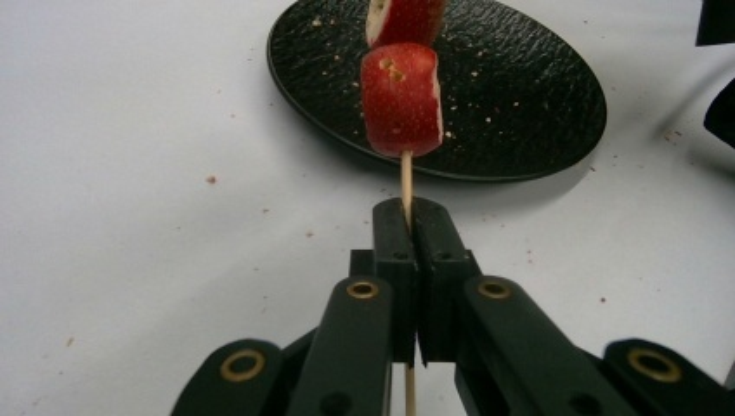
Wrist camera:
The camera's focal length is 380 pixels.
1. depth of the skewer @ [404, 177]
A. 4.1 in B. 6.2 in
A. 4.1 in
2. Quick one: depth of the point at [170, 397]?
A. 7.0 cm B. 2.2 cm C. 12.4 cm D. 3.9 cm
C. 12.4 cm
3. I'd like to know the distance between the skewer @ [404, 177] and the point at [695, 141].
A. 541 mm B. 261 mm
B. 261 mm
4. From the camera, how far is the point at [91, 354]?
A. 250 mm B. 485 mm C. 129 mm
C. 129 mm
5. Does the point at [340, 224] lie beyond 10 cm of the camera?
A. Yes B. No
A. Yes
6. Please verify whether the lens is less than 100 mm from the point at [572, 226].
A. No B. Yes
A. No
